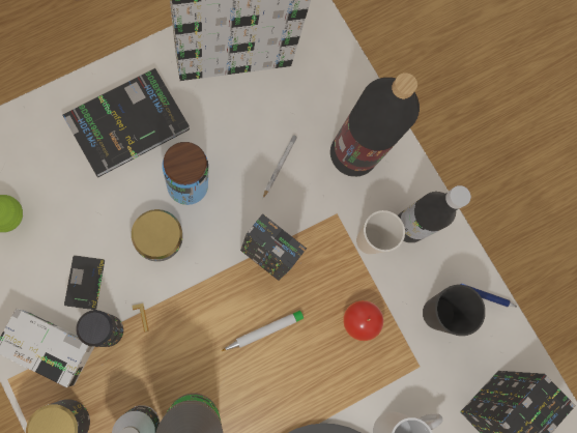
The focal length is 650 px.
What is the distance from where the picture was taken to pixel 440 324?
102.8cm

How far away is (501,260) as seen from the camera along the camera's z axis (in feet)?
6.363

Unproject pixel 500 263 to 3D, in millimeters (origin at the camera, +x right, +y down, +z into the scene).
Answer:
(624, 139, 1937)

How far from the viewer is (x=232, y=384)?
106.5 cm

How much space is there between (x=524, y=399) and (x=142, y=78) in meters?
0.811

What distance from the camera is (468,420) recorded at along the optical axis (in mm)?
1094

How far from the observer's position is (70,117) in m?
1.106

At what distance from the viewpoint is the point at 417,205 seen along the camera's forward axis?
1.030 m

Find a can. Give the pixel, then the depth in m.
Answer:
(156, 235), 1.065 m

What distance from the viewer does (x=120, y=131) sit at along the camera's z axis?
1.112 m

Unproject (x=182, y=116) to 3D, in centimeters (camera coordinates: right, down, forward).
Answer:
(-18.6, -17.6, 113.1)

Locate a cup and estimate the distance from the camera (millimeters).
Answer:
[380, 233], 1141 millimeters

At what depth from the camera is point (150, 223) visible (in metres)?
1.068
